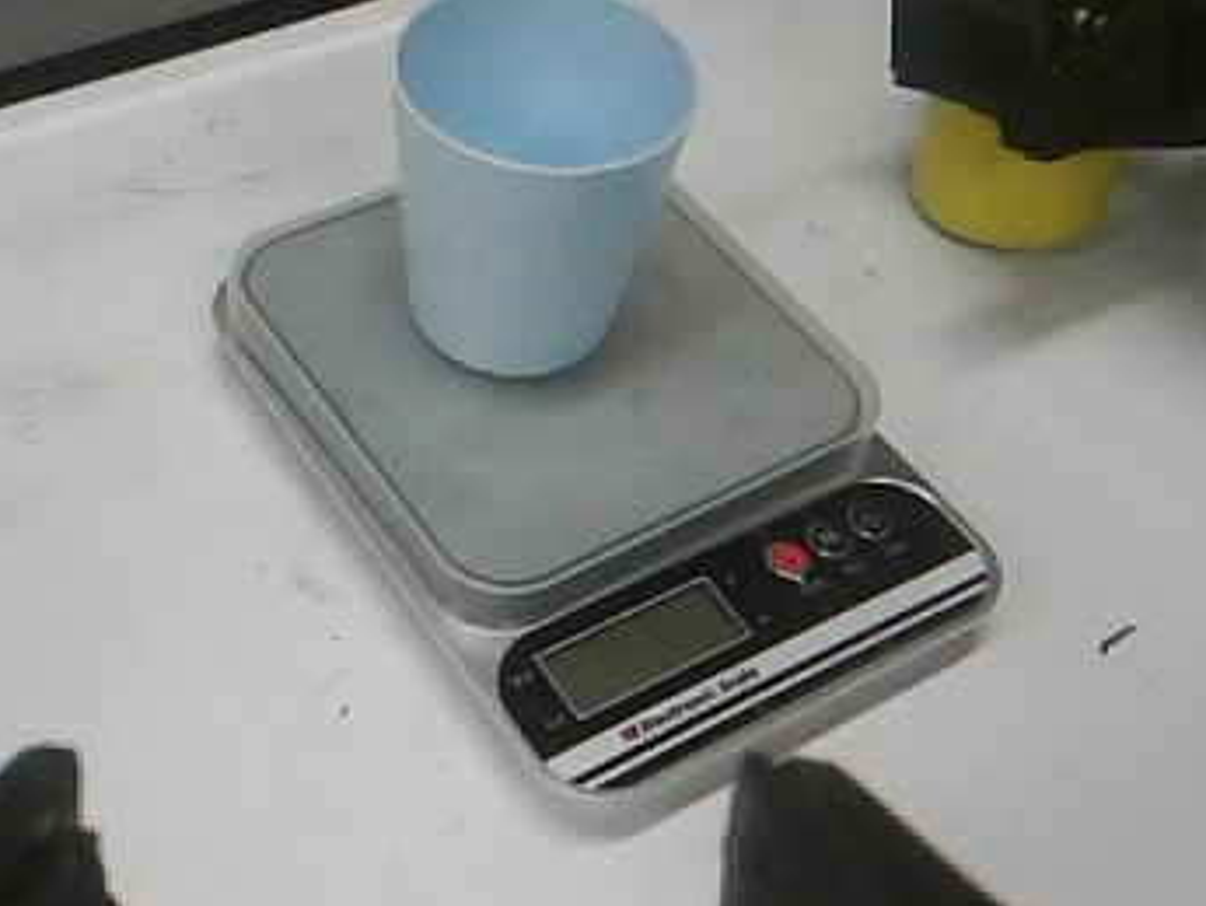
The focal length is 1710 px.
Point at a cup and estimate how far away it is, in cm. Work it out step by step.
Location: (543, 92)
Edge pixels: (400, 178), (665, 178)
Size in the image = 665 - 400 = 265 px
Actual size ≈ 6.4 cm
Distance = focal length · actual size / size in the image = 1710 · 6.4 / 265 = 41.3 cm
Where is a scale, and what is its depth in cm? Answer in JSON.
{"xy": [665, 547], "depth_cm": 44.2}
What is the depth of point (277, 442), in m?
0.49
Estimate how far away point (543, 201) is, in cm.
40.0
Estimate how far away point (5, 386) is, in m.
0.50
